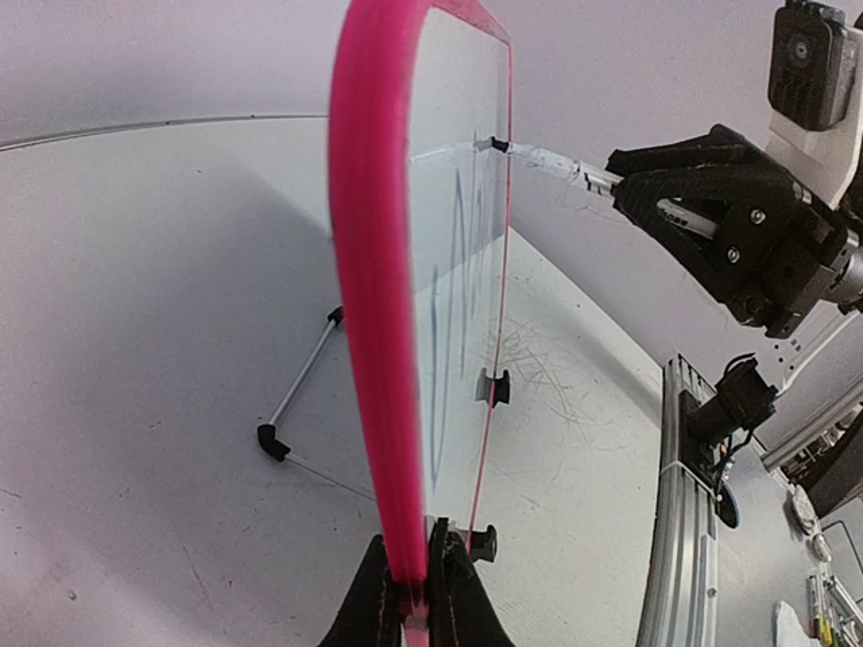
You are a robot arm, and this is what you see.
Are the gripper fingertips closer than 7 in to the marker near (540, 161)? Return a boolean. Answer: True
